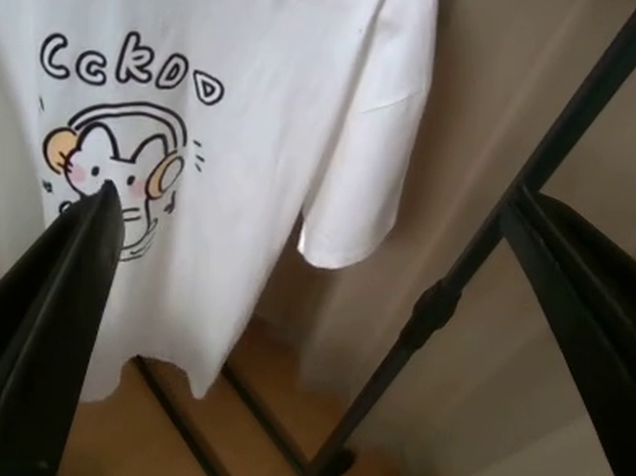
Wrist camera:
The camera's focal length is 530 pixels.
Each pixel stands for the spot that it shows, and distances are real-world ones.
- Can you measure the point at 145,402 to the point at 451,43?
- 95.7 centimetres
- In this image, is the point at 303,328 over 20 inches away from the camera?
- yes
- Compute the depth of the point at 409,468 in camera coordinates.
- 118.2 centimetres
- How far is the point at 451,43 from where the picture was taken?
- 62.4 centimetres
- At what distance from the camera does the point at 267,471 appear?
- 111.2 centimetres
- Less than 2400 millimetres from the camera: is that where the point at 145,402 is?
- yes
